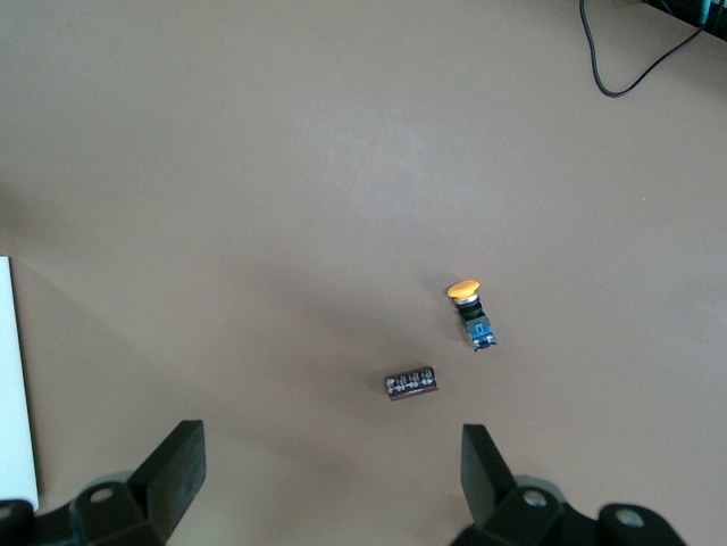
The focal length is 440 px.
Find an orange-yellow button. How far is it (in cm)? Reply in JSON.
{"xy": [466, 289], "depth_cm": 51.7}
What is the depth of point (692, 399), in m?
0.55
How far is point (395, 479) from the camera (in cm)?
58.4
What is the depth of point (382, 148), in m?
0.54
